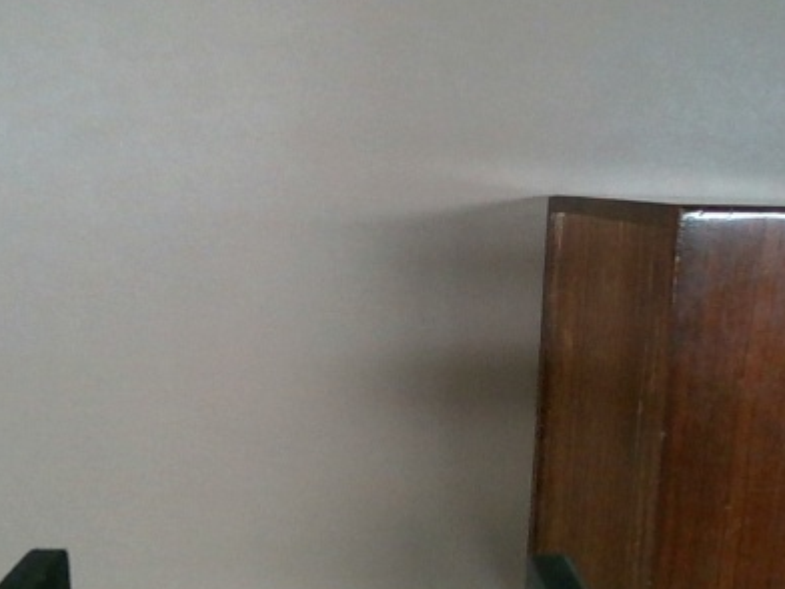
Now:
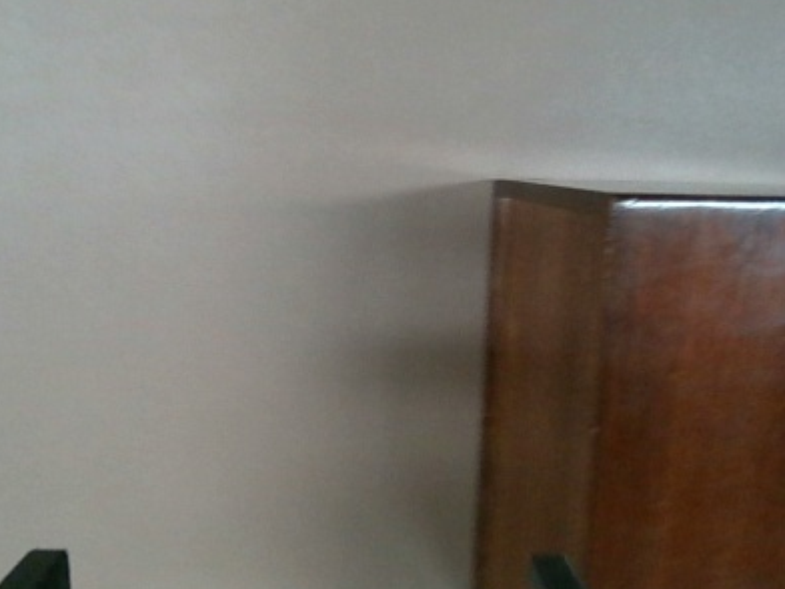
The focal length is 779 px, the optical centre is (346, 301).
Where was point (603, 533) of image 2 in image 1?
[670, 536]
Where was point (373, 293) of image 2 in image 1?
[430, 305]
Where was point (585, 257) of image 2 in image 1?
[651, 267]
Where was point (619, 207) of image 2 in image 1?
[687, 218]
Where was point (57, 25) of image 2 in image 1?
[130, 47]
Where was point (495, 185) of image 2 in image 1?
[551, 200]
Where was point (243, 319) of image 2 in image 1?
[303, 330]
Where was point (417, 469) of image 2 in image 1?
[471, 479]
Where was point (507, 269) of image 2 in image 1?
[564, 281]
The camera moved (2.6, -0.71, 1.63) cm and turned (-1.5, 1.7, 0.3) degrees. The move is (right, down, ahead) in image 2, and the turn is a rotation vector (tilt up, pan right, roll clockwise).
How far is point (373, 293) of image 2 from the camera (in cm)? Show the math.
Match in image 1: (430, 305)
Lens distortion: small
With the camera's turn undone = (430, 305) rotated by (1.5, -1.7, -0.3) degrees = (407, 284)
Shift in x = 407 − 373 = 34 px
Pixels from centre = 407 − 346 = 61 px
Depth = (focal length × move right − pixels from centre × move ahead) / shift = (779 × 2.6 − 61 × 1.63) / 34 = (2025.4 − 99.43) / 34 = 1925.97 / 34 = 56.6 cm
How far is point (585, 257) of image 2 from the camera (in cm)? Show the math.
Match in image 1: (651, 267)
Lens distortion: small
With the camera's turn undone = (651, 267) rotated by (1.5, -1.7, -0.3) degrees = (625, 246)
Shift in x = 625 − 585 = 40 px
Pixels from centre = 625 − 346 = 279 px
Depth = (focal length × move right − pixels from centre × move ahead) / shift = (779 × 2.6 − 279 × 1.63) / 40 = (2025.4 − 454.77) / 40 = 1570.63 / 40 = 39.3 cm
